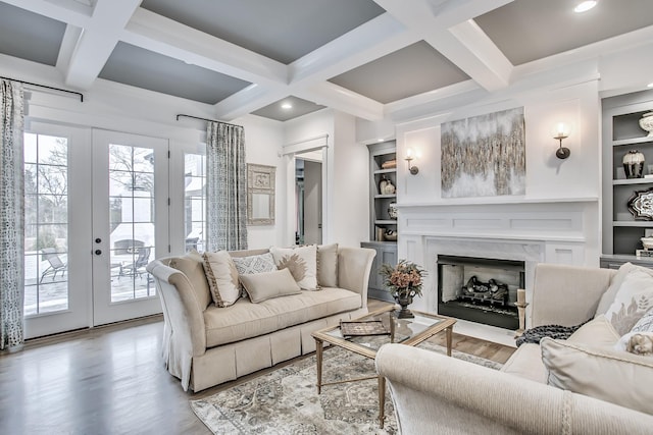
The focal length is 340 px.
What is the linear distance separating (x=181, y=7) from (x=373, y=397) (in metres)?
3.02

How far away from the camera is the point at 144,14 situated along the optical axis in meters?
2.43

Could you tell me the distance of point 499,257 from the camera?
3541 millimetres

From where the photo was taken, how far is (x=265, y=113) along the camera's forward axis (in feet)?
16.1

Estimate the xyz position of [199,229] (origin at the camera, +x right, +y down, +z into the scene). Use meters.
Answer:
(-1.71, 0.16, 4.54)

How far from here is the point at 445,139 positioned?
3916 millimetres

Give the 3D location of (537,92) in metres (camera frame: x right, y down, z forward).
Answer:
(2.04, -1.22, 3.26)

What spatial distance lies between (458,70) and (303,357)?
3.17 m

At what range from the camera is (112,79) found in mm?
3709

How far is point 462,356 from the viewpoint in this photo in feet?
9.70

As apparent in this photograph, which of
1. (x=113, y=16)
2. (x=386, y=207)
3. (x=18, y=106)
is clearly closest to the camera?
(x=113, y=16)

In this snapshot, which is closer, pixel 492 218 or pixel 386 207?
pixel 492 218

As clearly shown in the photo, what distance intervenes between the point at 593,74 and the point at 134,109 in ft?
15.4

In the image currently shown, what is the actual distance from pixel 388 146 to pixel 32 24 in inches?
159

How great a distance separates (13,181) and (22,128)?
1.68ft

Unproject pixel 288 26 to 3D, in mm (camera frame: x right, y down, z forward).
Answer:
(-301, -1500, 2648)

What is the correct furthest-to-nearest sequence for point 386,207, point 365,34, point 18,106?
point 386,207
point 18,106
point 365,34

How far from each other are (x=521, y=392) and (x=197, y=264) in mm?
2551

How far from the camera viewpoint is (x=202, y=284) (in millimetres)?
2750

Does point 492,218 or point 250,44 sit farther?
point 492,218

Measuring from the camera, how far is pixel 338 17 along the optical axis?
2527 millimetres

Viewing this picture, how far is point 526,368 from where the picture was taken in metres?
1.63

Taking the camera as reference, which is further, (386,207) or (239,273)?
(386,207)
